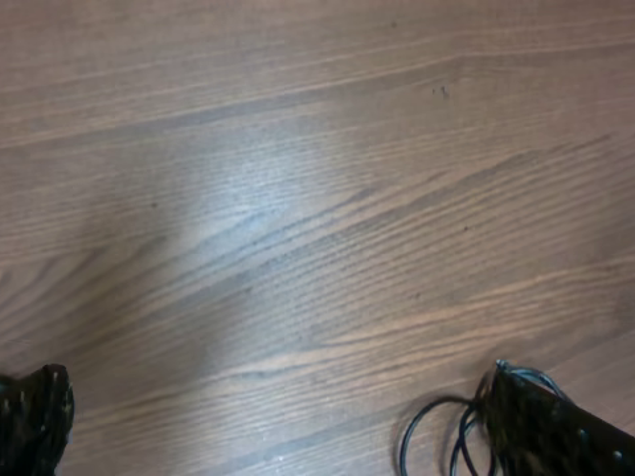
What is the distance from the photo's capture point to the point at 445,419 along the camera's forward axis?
0.397 meters

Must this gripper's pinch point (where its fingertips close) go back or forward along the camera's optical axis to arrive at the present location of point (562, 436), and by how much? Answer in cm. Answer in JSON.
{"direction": "back", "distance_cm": 2.1}

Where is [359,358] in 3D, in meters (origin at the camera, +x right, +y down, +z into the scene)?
(0.035, 0.105, 0.376)

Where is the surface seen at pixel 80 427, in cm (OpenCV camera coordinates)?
(-18.1, 14.5, 31.3)

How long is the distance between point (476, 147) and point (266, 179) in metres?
0.202

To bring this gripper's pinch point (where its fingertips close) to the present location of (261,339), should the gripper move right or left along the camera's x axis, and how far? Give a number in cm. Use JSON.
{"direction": "left", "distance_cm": 3.9}

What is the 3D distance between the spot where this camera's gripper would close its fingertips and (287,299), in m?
0.266

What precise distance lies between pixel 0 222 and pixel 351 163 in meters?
0.281

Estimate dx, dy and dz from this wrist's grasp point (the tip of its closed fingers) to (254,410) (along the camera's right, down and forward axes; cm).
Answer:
(-4.4, 10.8, 25.5)

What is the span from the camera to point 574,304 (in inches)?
17.25

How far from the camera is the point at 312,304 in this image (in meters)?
0.366

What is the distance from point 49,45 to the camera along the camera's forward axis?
0.315 meters

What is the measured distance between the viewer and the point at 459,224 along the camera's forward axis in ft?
1.332

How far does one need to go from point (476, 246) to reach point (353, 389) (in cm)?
17.3

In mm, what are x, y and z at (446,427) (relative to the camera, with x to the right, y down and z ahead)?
(116, 172, 397)

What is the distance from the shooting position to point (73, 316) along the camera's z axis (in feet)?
1.030

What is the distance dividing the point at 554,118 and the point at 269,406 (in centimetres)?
38.5

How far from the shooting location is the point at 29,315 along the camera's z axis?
306 millimetres

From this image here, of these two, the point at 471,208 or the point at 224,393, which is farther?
the point at 471,208

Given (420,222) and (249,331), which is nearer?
(249,331)

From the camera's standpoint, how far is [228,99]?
351 mm

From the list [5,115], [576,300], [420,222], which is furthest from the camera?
[576,300]

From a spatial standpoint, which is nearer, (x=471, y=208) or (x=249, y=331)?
(x=249, y=331)

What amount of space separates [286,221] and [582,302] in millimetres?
308

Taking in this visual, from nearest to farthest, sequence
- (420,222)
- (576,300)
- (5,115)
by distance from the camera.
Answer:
(5,115), (420,222), (576,300)

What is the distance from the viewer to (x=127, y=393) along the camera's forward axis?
323mm

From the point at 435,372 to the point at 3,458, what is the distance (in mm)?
372
